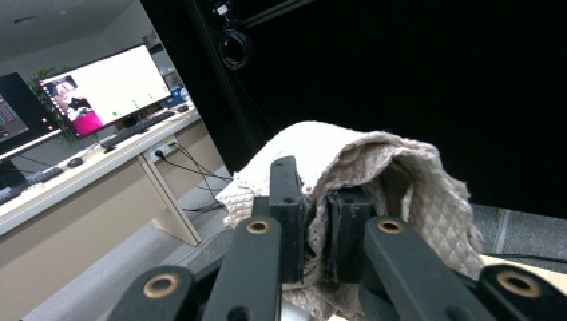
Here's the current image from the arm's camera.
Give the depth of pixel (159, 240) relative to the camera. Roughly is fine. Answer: Close to 2.0 m.
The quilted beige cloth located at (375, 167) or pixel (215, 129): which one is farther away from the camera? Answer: That would be pixel (215, 129).
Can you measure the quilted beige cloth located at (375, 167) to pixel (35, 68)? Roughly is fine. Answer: The distance is about 6.8 m.
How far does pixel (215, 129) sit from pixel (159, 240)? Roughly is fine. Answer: Just about 1.1 m.
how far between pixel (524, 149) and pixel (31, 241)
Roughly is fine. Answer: It comes to 1.9 m.
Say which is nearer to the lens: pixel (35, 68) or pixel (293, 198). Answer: Pixel (293, 198) is in front.
